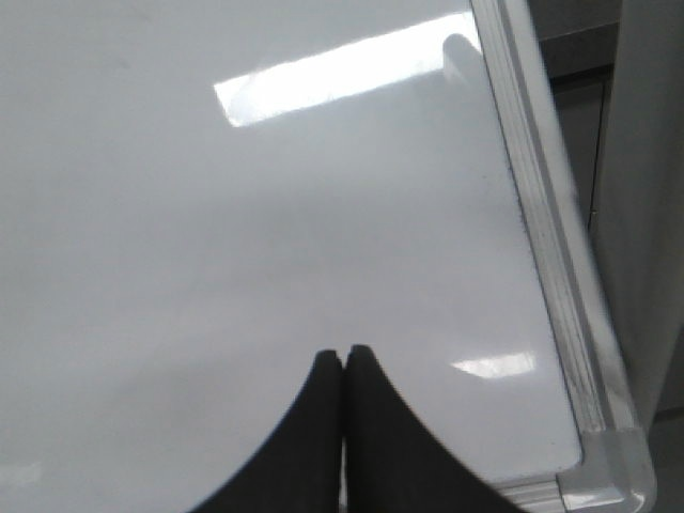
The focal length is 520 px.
the surface at (176, 79) camera range (millimetres)	222
farther from lens, the surface at (665, 275) or the surface at (280, 263)	surface at (280, 263)
the surface at (111, 490) z-depth (millimetres)	202
camera-to-surface at (136, 487) distance (millimetres)	201
